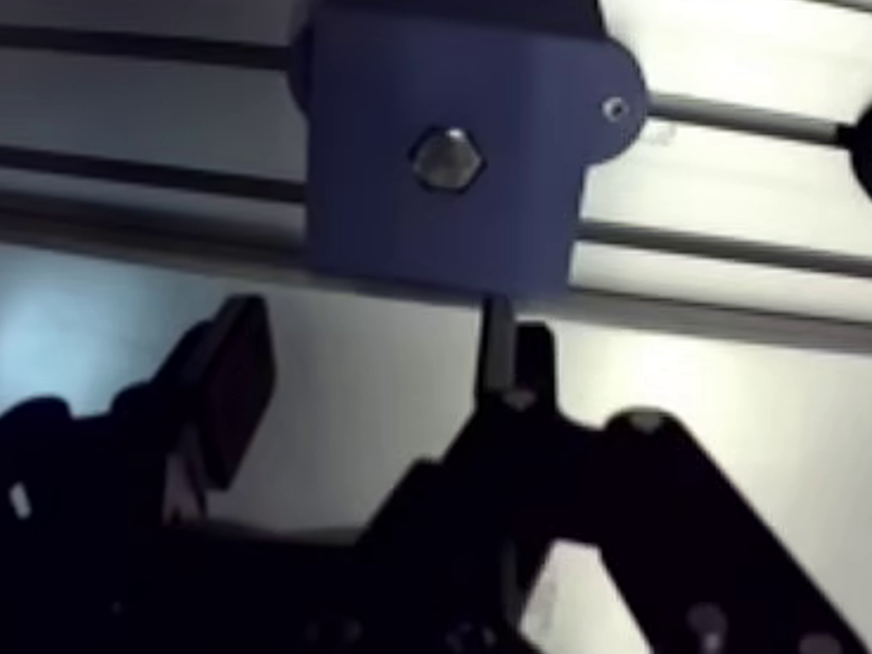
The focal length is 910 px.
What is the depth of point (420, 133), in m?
0.23
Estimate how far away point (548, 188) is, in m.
0.24
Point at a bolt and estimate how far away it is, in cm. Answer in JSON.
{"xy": [449, 162], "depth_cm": 23.6}
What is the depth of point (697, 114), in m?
0.31
